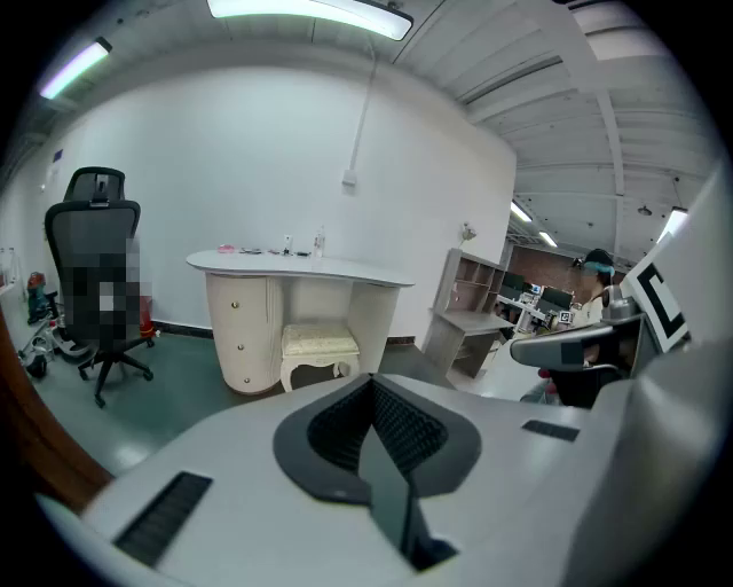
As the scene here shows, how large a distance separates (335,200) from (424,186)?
0.718 meters

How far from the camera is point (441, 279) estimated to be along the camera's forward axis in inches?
59.70

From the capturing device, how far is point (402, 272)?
1371 mm

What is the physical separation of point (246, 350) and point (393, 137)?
64.71 inches

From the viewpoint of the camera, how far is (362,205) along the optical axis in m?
1.124

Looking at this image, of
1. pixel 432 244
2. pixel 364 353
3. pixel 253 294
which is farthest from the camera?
pixel 432 244

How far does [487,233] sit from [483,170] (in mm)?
654

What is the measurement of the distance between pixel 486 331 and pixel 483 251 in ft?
2.762

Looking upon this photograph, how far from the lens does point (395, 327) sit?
1.530 meters

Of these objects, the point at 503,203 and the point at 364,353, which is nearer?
the point at 364,353

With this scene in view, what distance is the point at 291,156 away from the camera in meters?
0.885

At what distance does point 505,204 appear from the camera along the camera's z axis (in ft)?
5.052

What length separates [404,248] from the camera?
4.311 feet

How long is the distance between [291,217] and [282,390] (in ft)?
3.504

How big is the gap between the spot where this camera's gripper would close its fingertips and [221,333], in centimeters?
85.9

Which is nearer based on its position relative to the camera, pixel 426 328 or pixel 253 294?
pixel 253 294

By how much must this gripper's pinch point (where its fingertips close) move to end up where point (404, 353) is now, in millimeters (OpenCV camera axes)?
(330, 514, 1383)

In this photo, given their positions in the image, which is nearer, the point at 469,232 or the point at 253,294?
the point at 253,294

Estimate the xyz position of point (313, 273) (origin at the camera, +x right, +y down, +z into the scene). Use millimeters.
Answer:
(-232, -76, 718)

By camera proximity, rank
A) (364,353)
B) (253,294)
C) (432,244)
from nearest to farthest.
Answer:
1. (253,294)
2. (364,353)
3. (432,244)

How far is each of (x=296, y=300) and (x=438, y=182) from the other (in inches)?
57.50

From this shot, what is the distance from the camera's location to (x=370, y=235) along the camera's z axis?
120.5 cm

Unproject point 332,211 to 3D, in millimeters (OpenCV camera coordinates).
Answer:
(-231, -531, 1078)

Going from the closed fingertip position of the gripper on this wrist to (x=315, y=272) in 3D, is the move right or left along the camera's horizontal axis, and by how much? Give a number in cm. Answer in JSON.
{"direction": "left", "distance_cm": 23.3}

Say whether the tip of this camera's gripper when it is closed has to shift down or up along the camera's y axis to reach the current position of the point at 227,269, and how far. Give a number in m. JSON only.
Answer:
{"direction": "up", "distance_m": 0.133}

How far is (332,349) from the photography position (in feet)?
2.436

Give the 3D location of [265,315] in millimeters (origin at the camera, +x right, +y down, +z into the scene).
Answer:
(-464, 112, 714)
